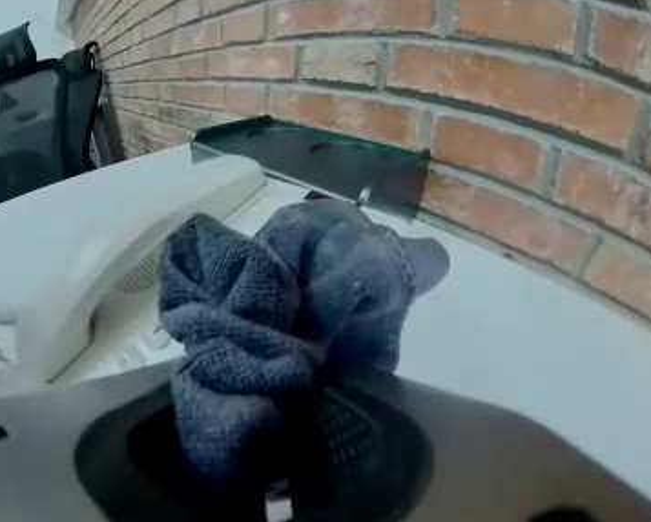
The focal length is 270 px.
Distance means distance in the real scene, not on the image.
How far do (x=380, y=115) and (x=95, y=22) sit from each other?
5.108 ft

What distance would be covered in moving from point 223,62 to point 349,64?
0.873 ft

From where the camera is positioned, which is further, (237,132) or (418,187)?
(237,132)

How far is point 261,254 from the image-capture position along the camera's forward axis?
0.089m

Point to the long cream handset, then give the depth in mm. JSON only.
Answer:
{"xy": [128, 252], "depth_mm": 124}

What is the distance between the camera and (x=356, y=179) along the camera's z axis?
22.5 centimetres

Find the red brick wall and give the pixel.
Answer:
(549, 22)

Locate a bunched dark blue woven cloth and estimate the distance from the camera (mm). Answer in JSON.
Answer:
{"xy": [283, 294], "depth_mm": 88}

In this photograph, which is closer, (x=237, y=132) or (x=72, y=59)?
(x=237, y=132)

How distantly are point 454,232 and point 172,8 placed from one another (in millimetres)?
696

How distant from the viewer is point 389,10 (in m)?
0.214

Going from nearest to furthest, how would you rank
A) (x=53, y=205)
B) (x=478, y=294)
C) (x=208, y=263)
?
(x=208, y=263), (x=478, y=294), (x=53, y=205)

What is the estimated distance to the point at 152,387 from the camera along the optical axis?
7.1 centimetres

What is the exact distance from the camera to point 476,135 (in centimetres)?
23.9

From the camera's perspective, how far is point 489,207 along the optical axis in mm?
265

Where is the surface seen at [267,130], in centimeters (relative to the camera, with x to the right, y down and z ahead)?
(-7.4, -17.5, 33.8)

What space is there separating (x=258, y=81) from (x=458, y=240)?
0.358 meters

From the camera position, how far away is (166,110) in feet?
1.947

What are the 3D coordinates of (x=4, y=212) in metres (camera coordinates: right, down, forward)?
(-0.490, -0.054, 0.245)

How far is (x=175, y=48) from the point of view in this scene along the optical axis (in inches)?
17.45
